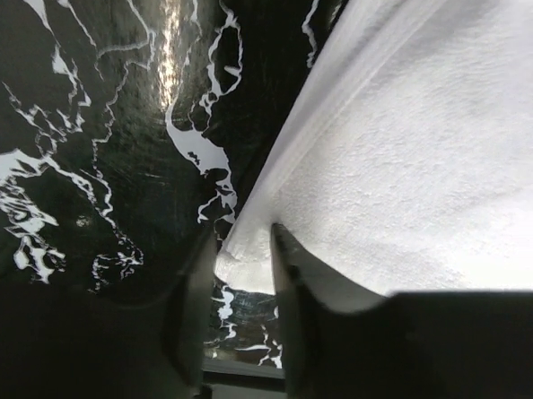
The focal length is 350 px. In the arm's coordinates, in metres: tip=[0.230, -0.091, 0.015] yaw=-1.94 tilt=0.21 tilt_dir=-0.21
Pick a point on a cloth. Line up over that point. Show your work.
Cloth: at (398, 170)
Where the gripper would land: (243, 220)
Error right in the picture ≈ 0.061 m
Error up in the picture ≈ 0.029 m
Picture right, in the arm's axes = (cos(yaw), sin(yaw)) = (cos(-1.94), sin(-1.94)) = (-0.361, -0.933)
Picture up, in the arm's axes = (-sin(yaw), cos(yaw)) = (0.933, -0.361)
Move = error right × picture right + error up × picture up = 0.061 × (-0.361, -0.933) + 0.029 × (0.933, -0.361) = (0.005, -0.067) m
Target = tip + move = (0.230, -0.091) + (0.005, -0.067) = (0.235, -0.158) m
Distance to move = √(0.005² + (-0.067)²) = 0.067 m
Already lined up (within 0.02 m)? 0.067 ≥ 0.02, so no
